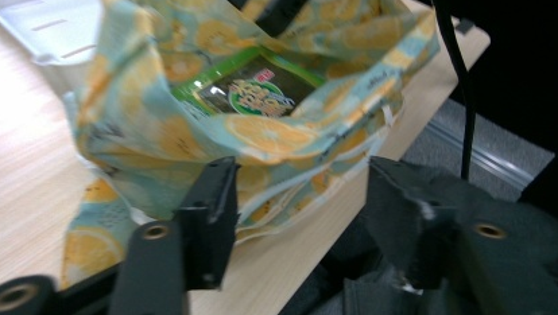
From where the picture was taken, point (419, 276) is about 2.9 in away.
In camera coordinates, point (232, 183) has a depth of 3.6 in.
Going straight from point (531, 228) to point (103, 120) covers 15.2 in.
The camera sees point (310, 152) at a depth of 6.0 in.
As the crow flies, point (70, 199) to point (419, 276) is 8.8 in.
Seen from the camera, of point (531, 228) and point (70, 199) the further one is point (531, 228).
